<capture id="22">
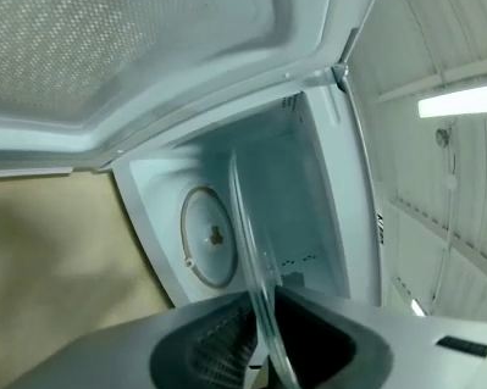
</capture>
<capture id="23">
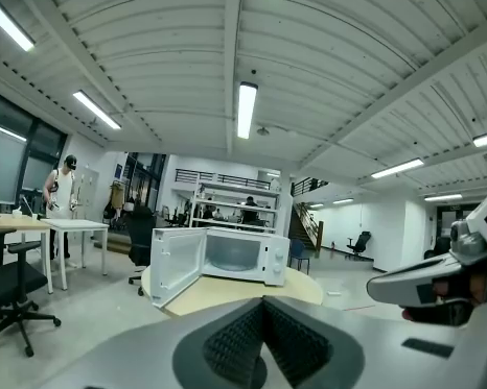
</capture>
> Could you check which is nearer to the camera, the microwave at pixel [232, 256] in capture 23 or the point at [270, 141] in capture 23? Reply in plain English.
The microwave at pixel [232, 256] in capture 23 is the nearer one.
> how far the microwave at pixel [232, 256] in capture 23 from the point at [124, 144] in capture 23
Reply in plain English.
Roughly 177.6 inches.
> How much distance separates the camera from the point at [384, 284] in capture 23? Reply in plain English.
Depth: 4.0 inches.
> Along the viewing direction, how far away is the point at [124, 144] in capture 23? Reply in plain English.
Estimated at 145.6 inches.
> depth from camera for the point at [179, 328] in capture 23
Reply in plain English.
About 2.3 inches.
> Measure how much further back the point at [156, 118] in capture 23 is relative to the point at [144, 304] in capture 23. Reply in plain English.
Looks like 60.5 inches.
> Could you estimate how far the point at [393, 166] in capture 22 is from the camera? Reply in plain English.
Close to 104.8 inches.
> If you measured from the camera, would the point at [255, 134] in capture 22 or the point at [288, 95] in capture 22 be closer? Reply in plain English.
Closer: the point at [288, 95] in capture 22
